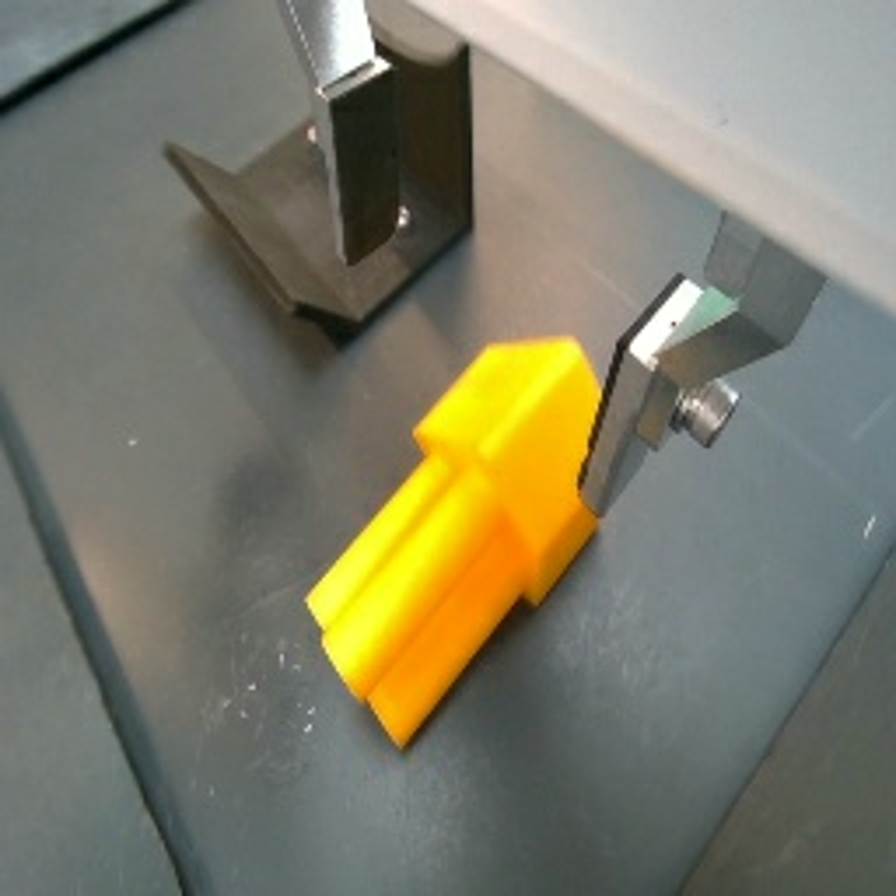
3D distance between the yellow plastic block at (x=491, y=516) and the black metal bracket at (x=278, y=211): 7.8 inches
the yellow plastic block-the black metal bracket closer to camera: The yellow plastic block
